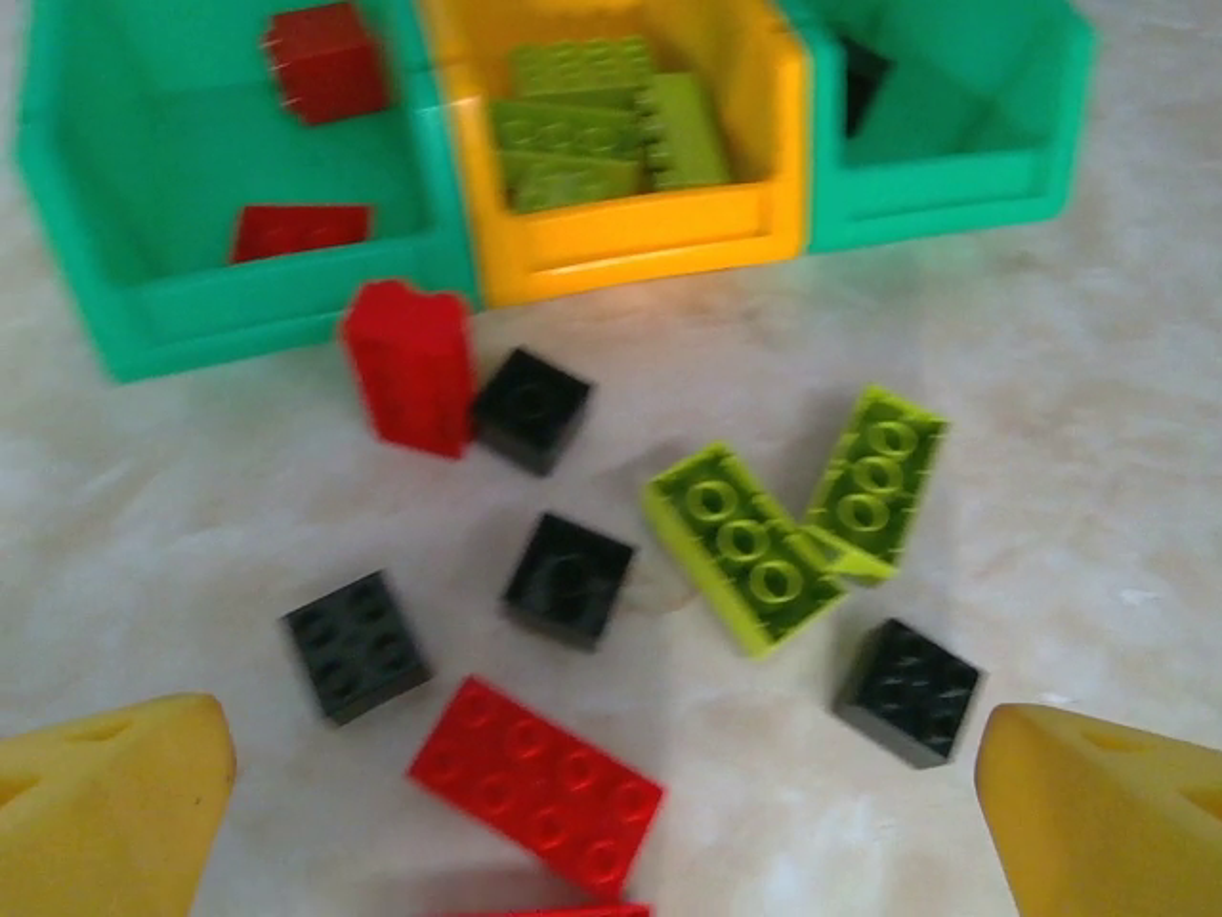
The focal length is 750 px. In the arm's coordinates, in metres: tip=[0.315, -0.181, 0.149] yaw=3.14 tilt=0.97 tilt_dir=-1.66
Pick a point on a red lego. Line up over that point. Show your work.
Red lego: pixel (493, 759)
Spot straight below the gripper: (547, 811)
Offset right in the picture ~ -0.014 m
Offset up in the picture ~ 0.013 m
Picture right, in the arm's axes = (cos(yaw), sin(yaw)) = (cos(3.14), sin(3.14)) = (-1.000, 0.002)
Picture up, in the arm's axes = (-sin(yaw), cos(yaw)) = (-0.002, -1.000)
Move = offset right * picture right + offset up * picture up = -0.014 * (-1.000, 0.002) + 0.013 * (-0.002, -1.000) = (0.014, -0.013) m
Target = tip + move = (0.315, -0.181) + (0.014, -0.013) = (0.329, -0.194) m
Distance to move = sqrt(0.014**2 + (-0.013)**2) = 0.019 m
Already lined up (within 0.02 m)? 0.019 < 0.02, so yes
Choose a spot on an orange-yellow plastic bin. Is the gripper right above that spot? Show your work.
Orange-yellow plastic bin: pixel (753, 65)
Spot straight below the gripper: (547, 811)
Offset right in the picture ~ 0.062 m
Offset up in the picture ~ 0.240 m
Picture right, in the arm's axes = (cos(yaw), sin(yaw)) = (cos(3.14), sin(3.14)) = (-1.000, 0.002)
Picture up, in the arm's axes = (-sin(yaw), cos(yaw)) = (-0.002, -1.000)
Move = offset right * picture right + offset up * picture up = 0.062 * (-1.000, 0.002) + 0.240 * (-0.002, -1.000) = (-0.062, -0.240) m
Target = tip + move = (0.315, -0.181) + (-0.062, -0.240) = (0.253, -0.421) m
Distance to move = sqrt((-0.062)**2 + (-0.240)**2) = 0.248 m
Lined up (within 0.02 m)? 0.248 >= 0.02, so no
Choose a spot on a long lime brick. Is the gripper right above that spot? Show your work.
Long lime brick: pixel (760, 574)
Spot straight below the gripper: (547, 811)
Offset right in the picture ~ 0.064 m
Offset up in the picture ~ 0.068 m
Picture right, in the arm's axes = (cos(yaw), sin(yaw)) = (cos(3.14), sin(3.14)) = (-1.000, 0.002)
Picture up, in the arm's axes = (-sin(yaw), cos(yaw)) = (-0.002, -1.000)
Move = offset right * picture right + offset up * picture up = 0.064 * (-1.000, 0.002) + 0.068 * (-0.002, -1.000) = (-0.064, -0.068) m
Target = tip + move = (0.315, -0.181) + (-0.064, -0.068) = (0.251, -0.249) m
Distance to move = sqrt((-0.064)**2 + (-0.068)**2) = 0.093 m
Lined up (within 0.02 m)? 0.093 >= 0.02, so no
